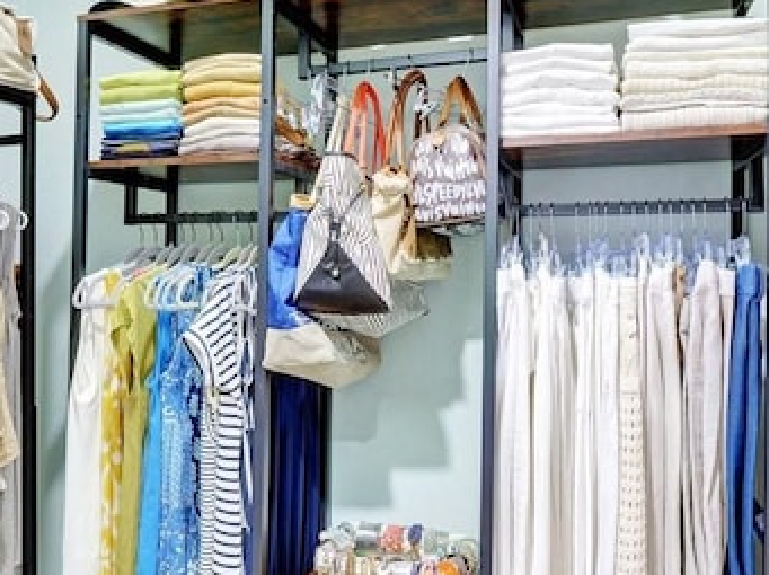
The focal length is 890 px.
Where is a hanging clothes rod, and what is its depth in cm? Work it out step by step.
Pixel: (637, 208)
Endpoints: (517, 210), (752, 204)
Span in the image = sqrt((752 - 517)^2 + (210 - 204)^2) = 235 px
Physical span ≈ 53.1 cm
Depth = focal length * physical span / span in the image = 890 * 53.1 / 235 = 201.1 cm
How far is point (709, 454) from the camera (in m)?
1.655
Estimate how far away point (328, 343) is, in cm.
185.3
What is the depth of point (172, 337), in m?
2.005
